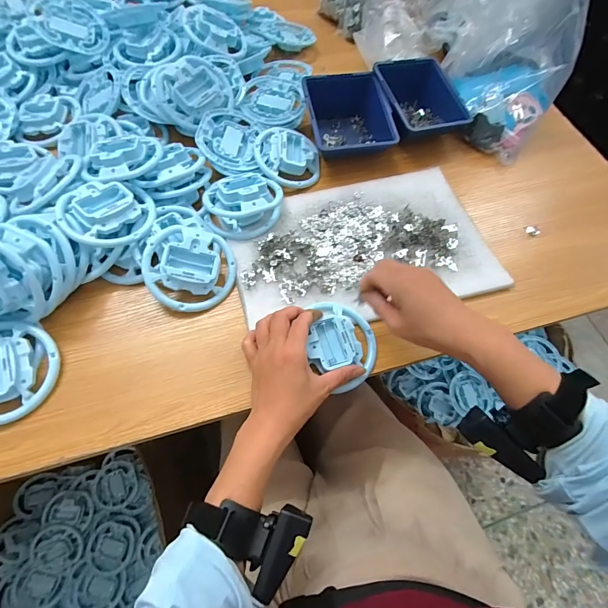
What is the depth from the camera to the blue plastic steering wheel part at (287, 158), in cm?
51.2
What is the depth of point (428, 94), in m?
0.529
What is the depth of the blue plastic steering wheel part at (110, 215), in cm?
42.0
